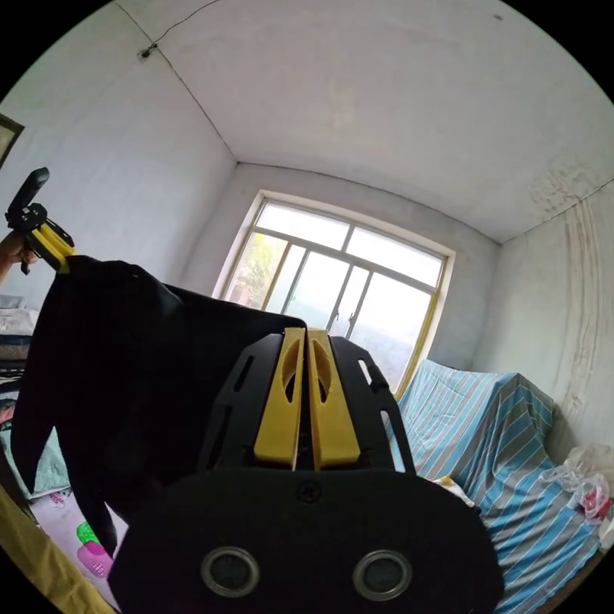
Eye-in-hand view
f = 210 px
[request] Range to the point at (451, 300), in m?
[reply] Around 2.50 m.
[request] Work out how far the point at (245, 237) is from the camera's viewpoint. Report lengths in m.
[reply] Around 3.25 m.
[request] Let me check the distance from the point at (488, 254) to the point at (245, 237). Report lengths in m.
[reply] Around 3.72 m.
